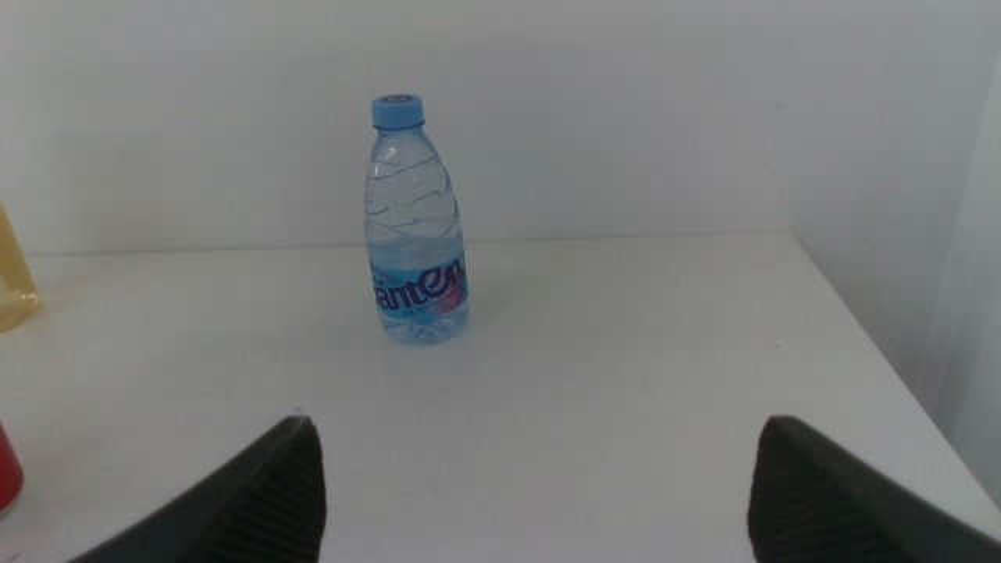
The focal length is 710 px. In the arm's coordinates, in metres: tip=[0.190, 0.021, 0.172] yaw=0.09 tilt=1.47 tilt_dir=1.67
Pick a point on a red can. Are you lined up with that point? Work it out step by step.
Red can: pixel (11, 474)
Where the gripper would land, going straight down: below the picture
Offset right in the picture ≈ -0.263 m
Offset up in the picture ≈ 0.188 m
Picture right, in the arm's axes = (cos(yaw), sin(yaw)) = (cos(0.09), sin(0.09)) = (0.996, 0.090)
Picture up, in the arm's axes = (-sin(yaw), cos(yaw)) = (-0.090, 0.996)
Move = offset right · picture right + offset up · picture up = -0.263 · (0.996, 0.090) + 0.188 · (-0.090, 0.996) = (-0.279, 0.164) m
Target = tip + move = (0.190, 0.021) + (-0.279, 0.164) = (-0.089, 0.185) m
Distance to move = √((-0.279)² + 0.164²) = 0.324 m
Lined up (within 0.02 m)? 0.324 ≥ 0.02, so no
